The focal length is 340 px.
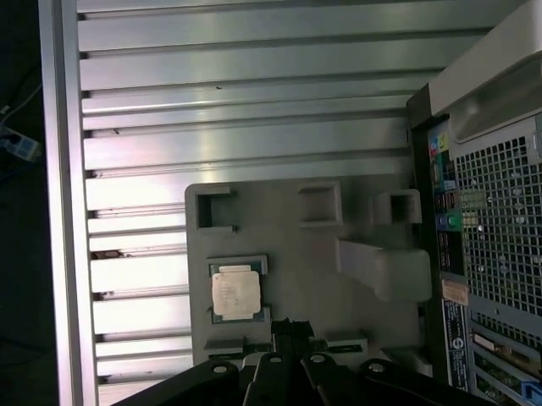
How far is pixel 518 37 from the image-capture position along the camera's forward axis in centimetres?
18.2

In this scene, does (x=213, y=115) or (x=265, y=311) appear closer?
(x=265, y=311)

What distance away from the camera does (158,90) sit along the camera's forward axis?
0.330m

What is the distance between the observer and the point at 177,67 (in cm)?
33.0

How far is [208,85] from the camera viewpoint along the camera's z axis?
1.087ft

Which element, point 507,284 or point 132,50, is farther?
point 132,50

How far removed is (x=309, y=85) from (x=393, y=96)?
8.5 cm

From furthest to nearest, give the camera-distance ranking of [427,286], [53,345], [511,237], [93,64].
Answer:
[53,345]
[93,64]
[511,237]
[427,286]

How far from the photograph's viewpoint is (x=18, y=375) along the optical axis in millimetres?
1109

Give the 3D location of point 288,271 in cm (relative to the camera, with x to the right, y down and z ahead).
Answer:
(1.7, 6.1, 31.9)

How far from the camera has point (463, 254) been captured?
0.273 meters

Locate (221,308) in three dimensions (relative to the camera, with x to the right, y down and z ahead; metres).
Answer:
(-0.045, 0.091, 0.301)

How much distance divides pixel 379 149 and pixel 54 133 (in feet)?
1.051

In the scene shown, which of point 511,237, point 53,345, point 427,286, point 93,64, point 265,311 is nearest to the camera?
point 427,286

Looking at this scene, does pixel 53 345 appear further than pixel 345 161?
Yes

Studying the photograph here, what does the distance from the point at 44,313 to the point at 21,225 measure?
0.308m

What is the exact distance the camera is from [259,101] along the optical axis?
33.3cm

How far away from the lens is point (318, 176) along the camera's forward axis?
1.080ft

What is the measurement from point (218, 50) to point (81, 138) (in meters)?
0.161

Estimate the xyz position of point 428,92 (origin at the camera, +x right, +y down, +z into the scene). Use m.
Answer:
(0.133, -0.097, 0.281)

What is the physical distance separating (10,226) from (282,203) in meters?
1.201

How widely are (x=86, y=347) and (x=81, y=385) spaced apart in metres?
0.037

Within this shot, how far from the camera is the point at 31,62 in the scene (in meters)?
1.149
